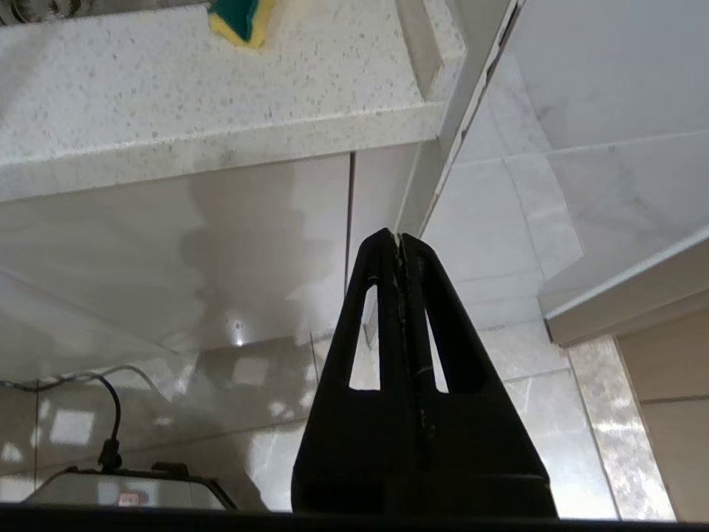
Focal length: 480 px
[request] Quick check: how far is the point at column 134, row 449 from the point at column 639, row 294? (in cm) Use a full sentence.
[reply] Taking depth into account, the point at column 134, row 449 and the point at column 639, row 294 are 113.1 cm apart.
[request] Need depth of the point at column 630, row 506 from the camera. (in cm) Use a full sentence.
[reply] The point at column 630, row 506 sits 104.5 cm from the camera.
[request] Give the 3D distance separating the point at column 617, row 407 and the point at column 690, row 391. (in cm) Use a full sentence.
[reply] Going straight from the point at column 617, row 407 to the point at column 690, row 391 covers 21.4 cm.
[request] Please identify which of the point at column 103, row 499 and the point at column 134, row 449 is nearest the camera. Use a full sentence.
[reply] Comparing how far the point at column 103, row 499 and the point at column 134, row 449 are from the camera, the nearer is the point at column 103, row 499.
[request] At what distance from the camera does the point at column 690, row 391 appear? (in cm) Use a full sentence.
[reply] In camera coordinates, the point at column 690, row 391 has a depth of 95.0 cm.
